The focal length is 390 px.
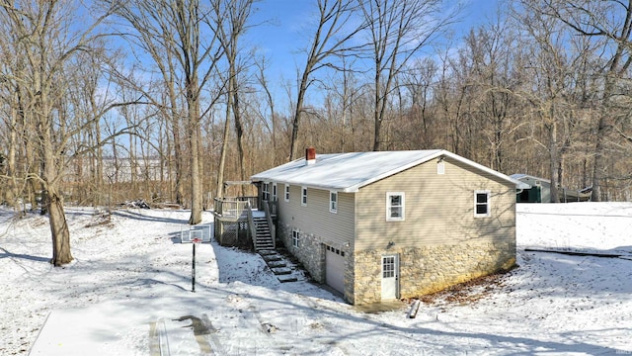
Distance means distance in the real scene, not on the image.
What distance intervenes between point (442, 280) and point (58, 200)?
1626 cm

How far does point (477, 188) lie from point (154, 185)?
3135 cm

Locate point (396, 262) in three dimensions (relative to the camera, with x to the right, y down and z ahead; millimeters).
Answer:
(2962, 3108, 14438)

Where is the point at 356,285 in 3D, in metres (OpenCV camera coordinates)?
(1.43, 3.74, 13.70)

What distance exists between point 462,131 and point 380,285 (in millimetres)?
33236

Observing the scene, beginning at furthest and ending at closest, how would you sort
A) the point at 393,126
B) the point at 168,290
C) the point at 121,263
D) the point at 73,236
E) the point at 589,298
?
the point at 393,126 → the point at 73,236 → the point at 121,263 → the point at 168,290 → the point at 589,298

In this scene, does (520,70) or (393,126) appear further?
(393,126)

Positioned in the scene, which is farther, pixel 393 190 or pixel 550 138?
pixel 550 138

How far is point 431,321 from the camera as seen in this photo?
11750 mm

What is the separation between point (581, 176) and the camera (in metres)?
49.4

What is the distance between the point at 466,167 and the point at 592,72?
5.32m

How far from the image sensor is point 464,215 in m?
15.3

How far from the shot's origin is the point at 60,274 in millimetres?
16016

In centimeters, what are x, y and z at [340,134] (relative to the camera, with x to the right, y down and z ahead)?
(267, -475, 4334)

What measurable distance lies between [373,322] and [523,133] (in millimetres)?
37237

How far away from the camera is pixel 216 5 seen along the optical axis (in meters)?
24.7

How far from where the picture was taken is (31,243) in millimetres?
20969

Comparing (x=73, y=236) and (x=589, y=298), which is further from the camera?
(x=73, y=236)

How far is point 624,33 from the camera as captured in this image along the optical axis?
62.4 ft

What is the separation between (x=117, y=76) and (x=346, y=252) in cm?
1339

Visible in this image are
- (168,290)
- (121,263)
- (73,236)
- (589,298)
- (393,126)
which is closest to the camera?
(589,298)

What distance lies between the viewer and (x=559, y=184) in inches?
1382

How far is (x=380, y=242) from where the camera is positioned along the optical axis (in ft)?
46.2
